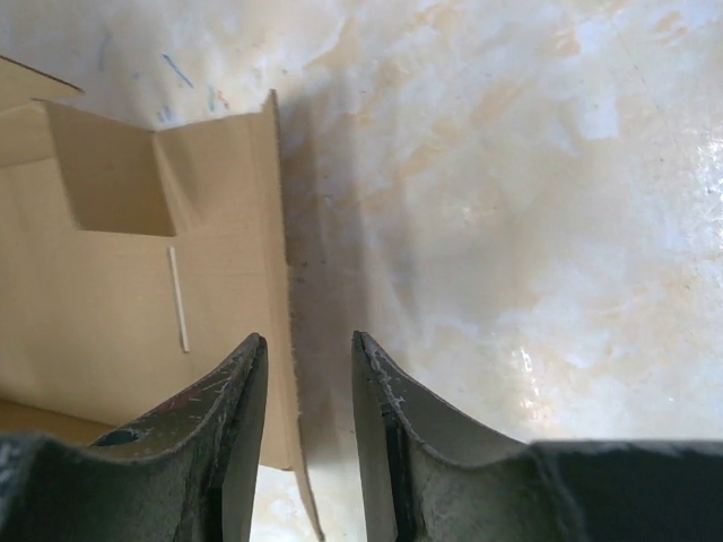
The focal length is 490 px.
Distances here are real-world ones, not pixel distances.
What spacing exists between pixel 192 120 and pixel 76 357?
0.613 feet

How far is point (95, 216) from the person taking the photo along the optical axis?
7.82 inches

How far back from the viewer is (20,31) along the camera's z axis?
276 millimetres

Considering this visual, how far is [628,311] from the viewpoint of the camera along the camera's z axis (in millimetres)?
174

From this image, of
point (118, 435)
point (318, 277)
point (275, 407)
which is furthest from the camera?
point (275, 407)

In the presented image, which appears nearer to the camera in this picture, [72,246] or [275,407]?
[275,407]

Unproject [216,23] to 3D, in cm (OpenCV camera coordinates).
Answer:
(-6.7, -11.4, 21.9)

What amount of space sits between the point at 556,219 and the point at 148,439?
0.506ft

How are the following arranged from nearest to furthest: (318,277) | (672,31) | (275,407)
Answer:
(672,31) < (318,277) < (275,407)

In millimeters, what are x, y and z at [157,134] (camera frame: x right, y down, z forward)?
(-106, -71, 246)

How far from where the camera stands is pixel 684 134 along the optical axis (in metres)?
0.159

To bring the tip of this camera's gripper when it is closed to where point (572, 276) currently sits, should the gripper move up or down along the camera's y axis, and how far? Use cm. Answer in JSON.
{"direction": "up", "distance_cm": 2.0}

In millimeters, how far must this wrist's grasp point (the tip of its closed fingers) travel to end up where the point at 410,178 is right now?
83

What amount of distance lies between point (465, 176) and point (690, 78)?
7.2cm

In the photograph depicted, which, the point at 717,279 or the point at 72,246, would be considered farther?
the point at 72,246

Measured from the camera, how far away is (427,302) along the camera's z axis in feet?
0.668

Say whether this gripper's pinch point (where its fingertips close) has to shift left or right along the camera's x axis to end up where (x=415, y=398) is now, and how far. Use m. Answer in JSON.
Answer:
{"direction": "right", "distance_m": 0.026}

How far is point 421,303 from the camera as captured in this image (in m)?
0.205

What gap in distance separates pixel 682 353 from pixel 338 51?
0.167 meters

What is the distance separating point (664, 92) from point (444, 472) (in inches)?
6.32

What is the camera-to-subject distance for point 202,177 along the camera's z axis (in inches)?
9.43

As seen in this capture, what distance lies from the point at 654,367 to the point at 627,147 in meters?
0.075

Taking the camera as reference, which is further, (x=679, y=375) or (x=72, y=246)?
(x=72, y=246)

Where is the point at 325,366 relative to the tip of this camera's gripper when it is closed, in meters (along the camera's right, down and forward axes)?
(-0.001, 0.024, 0.083)

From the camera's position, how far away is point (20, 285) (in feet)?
1.056

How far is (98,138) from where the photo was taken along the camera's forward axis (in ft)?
0.684

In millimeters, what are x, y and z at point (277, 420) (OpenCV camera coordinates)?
(-44, 77, 248)
